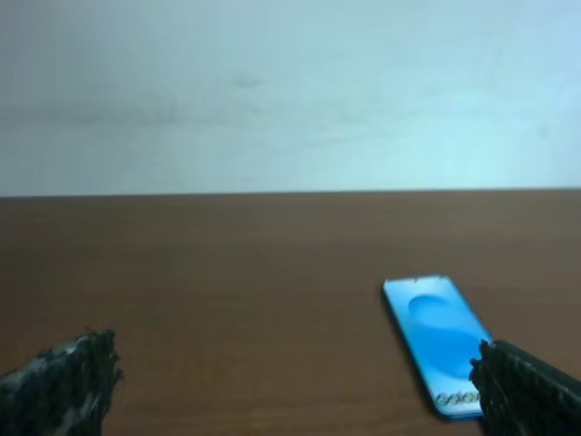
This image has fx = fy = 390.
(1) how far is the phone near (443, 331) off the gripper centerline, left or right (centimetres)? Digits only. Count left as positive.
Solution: -12.6
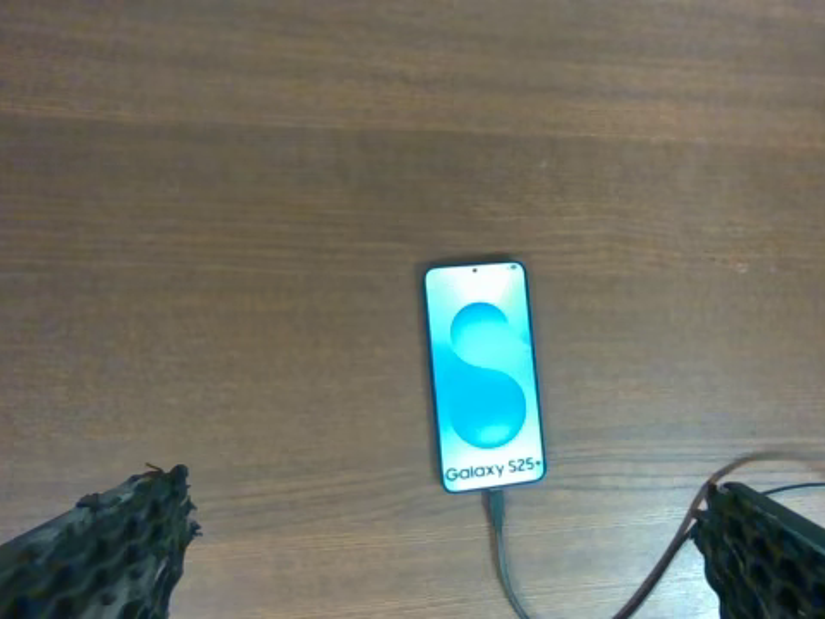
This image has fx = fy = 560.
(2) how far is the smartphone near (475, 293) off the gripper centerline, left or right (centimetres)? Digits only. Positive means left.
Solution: -1.5
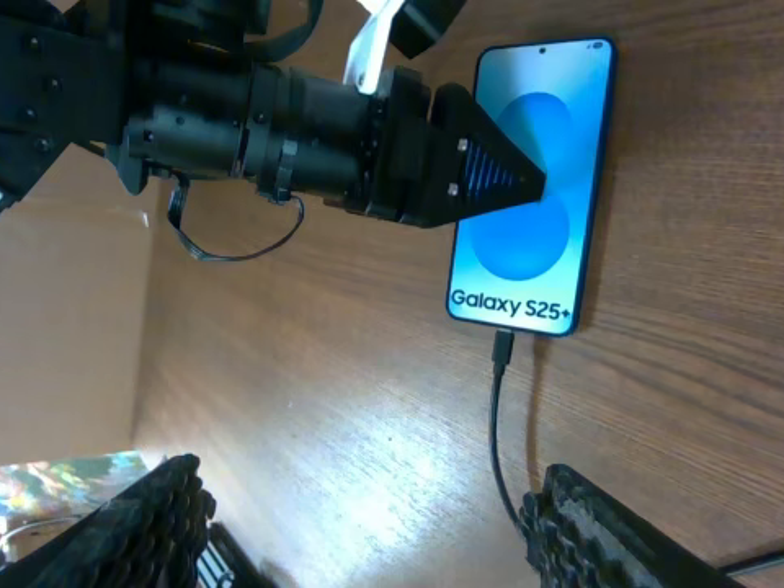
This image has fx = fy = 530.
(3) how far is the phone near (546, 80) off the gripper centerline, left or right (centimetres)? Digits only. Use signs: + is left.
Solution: -9.4
